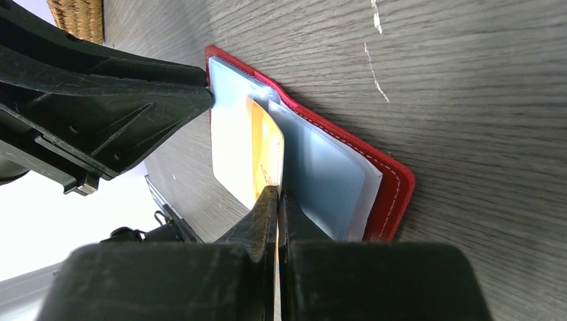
### 7 in — is point [417, 22] closer than that to the camera? Write 1 for yes and 0 for no.
1

### Which of these two is further from the camera: point [233, 168], point [537, 240]?
Point [233, 168]

### Pick the nearer of point [218, 281] and point [212, 204].
Point [218, 281]

### Next: point [168, 151] or point [363, 199], which is closer to the camera?
Point [363, 199]

### Measure how far point [417, 22] and point [233, 168] are from each other. No need to be exact.
6 in

### how far point [218, 281] from point [537, 240]
No need to be exact.
3 in

